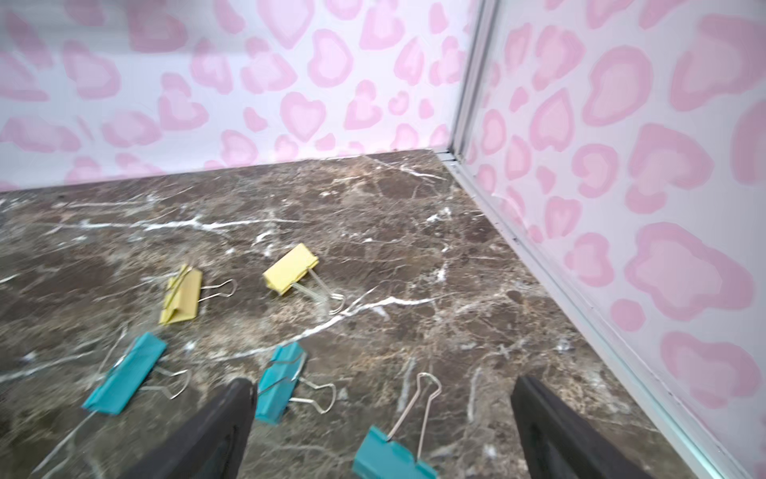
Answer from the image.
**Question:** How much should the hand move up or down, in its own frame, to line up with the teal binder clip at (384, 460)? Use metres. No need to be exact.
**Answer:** 0.11 metres down.

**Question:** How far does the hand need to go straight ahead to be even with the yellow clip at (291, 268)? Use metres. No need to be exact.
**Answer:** Roughly 0.17 metres.

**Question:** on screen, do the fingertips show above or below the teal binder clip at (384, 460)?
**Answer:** Above.

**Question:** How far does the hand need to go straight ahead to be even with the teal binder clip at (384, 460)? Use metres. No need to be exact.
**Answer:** Roughly 0.03 metres.

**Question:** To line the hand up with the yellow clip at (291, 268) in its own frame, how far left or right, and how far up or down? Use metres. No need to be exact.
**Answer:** 0.09 metres to the left; 0.06 metres down.

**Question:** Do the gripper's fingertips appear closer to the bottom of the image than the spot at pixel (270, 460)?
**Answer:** No.

